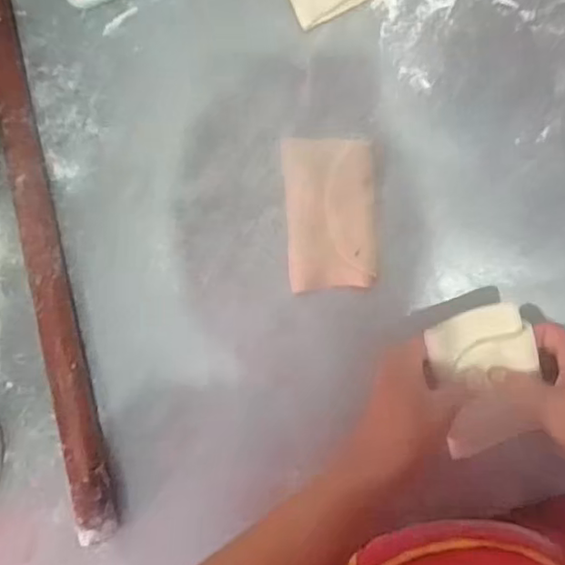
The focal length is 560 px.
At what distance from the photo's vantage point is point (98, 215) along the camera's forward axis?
543 mm

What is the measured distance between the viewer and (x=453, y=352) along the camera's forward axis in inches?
17.60

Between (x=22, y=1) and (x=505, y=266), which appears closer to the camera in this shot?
(x=505, y=266)

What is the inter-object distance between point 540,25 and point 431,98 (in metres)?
0.125

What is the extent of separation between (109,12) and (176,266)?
260mm

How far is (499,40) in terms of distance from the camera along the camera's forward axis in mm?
496

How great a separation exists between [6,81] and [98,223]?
0.158 metres

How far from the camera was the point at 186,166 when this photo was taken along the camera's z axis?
53.3 centimetres

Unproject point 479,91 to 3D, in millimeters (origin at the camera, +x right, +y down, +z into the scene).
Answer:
(185, -180, 497)

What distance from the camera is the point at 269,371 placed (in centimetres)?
51.5

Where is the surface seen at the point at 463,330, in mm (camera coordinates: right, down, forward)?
(151, 39, 450)

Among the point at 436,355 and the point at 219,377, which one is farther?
the point at 219,377

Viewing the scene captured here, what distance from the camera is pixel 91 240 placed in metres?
0.541

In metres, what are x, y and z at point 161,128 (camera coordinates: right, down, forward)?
(-0.114, -0.149, 0.538)

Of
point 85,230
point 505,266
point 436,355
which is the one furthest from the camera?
point 85,230

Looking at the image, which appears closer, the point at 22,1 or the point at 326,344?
the point at 326,344

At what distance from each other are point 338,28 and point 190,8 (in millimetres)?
147

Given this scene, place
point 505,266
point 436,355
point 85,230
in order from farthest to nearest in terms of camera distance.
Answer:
1. point 85,230
2. point 505,266
3. point 436,355

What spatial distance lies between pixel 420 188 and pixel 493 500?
299 millimetres

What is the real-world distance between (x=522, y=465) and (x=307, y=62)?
0.433 metres

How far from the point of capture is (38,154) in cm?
54.6

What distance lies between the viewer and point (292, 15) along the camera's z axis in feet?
1.711

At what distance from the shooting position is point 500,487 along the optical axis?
1.693 feet
